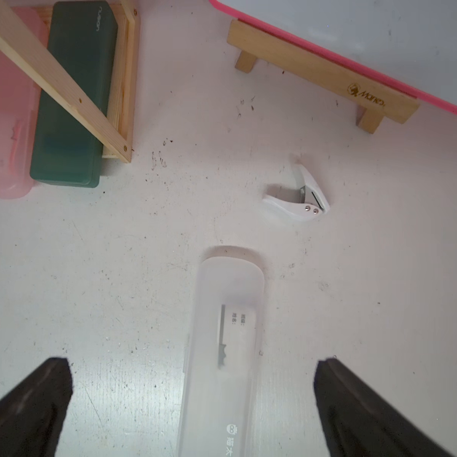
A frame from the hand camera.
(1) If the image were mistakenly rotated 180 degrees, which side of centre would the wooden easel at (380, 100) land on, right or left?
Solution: left
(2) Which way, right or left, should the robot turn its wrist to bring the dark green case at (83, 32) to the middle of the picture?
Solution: left
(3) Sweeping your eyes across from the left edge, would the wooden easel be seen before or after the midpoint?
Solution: after
